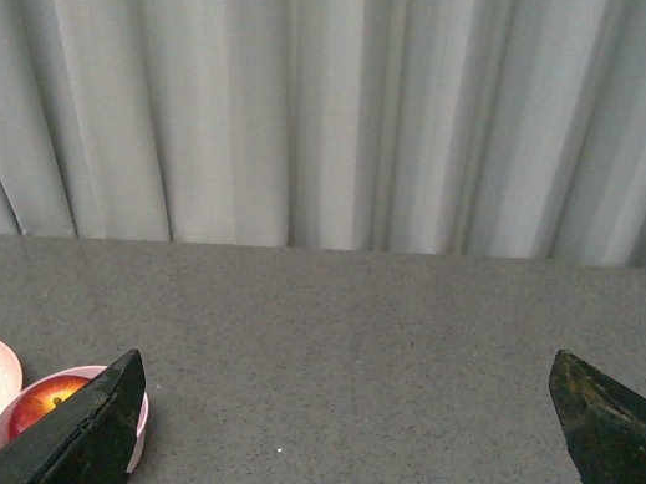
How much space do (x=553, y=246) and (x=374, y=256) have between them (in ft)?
0.924

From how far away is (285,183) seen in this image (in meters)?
0.691

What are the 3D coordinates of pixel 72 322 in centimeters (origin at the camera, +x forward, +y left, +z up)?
(55.6, 29.0, -9.4)

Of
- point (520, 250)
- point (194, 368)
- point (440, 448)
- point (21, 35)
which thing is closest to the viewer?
point (440, 448)

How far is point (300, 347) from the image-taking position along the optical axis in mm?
532

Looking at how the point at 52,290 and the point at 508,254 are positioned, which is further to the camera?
the point at 508,254

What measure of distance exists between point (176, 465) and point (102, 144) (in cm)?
42.8

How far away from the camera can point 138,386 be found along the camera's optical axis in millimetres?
95

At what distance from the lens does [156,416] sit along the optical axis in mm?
442

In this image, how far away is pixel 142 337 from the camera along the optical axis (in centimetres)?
53.8

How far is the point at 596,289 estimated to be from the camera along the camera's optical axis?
0.658 m

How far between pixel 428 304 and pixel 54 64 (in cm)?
55.4

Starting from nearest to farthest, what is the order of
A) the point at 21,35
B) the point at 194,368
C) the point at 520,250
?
1. the point at 194,368
2. the point at 21,35
3. the point at 520,250

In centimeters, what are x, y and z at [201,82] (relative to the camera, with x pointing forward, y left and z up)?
(61.5, 15.3, 19.9)

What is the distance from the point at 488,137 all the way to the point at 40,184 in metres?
0.624

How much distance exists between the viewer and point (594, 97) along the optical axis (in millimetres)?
640

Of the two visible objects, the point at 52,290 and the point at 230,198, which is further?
the point at 230,198

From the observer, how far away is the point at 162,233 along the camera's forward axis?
722mm

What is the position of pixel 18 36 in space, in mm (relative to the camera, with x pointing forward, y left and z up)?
(583, 371, 250)

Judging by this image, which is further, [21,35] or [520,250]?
[520,250]

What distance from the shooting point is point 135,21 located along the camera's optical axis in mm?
580

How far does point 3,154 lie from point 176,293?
30.6 centimetres

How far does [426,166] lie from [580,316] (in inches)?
10.58
